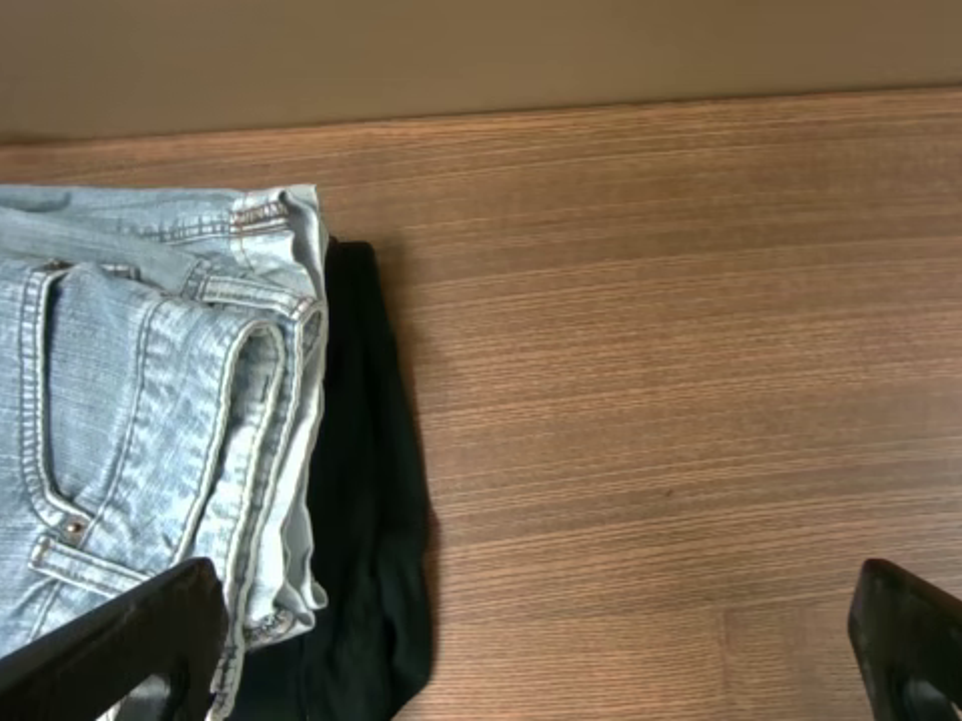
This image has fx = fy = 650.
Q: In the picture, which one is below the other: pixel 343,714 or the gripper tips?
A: pixel 343,714
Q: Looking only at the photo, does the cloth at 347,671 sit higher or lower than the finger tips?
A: lower
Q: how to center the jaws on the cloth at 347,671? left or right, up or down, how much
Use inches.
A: 3.3 left, 6.7 down
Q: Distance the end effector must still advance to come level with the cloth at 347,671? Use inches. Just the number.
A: 4.7
